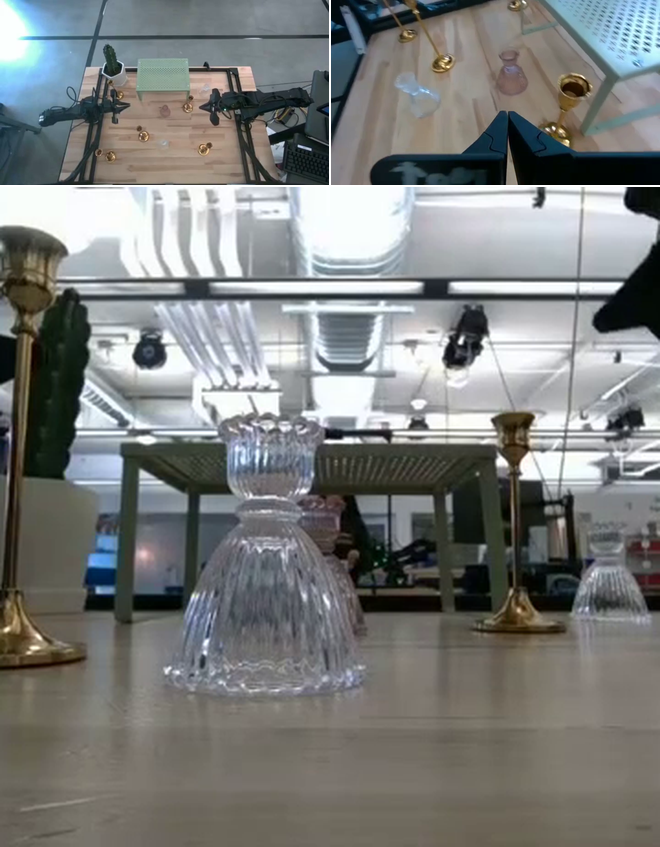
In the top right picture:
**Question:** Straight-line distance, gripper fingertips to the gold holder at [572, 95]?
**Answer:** 96 millimetres

